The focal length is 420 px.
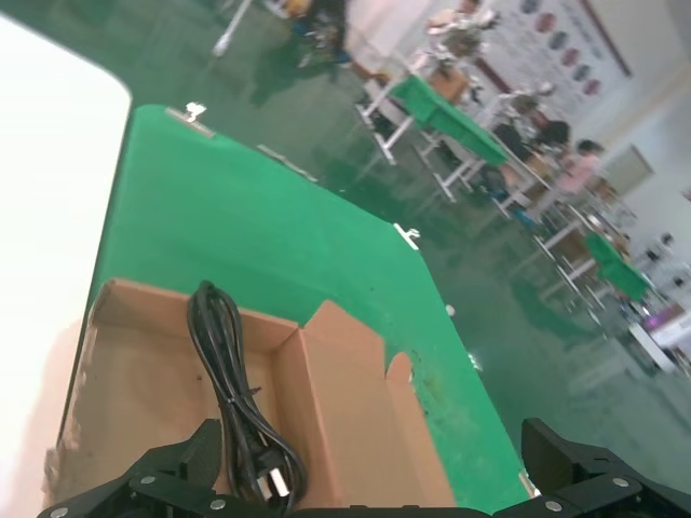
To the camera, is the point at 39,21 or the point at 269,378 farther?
the point at 39,21

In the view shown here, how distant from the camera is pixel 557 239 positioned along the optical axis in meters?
4.83

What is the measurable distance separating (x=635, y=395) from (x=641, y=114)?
3553 millimetres

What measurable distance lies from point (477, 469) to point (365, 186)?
281.5 cm

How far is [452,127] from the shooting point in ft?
11.75

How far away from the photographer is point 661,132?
513.7 centimetres

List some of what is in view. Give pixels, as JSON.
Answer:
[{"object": "cable", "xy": [231, 399]}]

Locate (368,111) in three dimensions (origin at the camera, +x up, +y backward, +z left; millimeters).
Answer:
(1523, -4305, -215)

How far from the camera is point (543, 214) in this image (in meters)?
5.12

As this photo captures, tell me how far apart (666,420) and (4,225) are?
180.77 inches

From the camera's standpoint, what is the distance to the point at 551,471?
0.12 metres

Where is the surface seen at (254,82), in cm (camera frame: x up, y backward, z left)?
(137.1, -323.1, 71.6)

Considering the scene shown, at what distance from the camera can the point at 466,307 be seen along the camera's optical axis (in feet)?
9.32

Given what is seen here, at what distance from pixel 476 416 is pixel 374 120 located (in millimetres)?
4096

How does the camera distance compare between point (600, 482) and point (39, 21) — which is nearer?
point (600, 482)

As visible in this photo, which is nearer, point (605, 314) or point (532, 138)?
point (605, 314)

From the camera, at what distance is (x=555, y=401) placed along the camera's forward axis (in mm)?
2682

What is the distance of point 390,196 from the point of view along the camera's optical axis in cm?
336.5
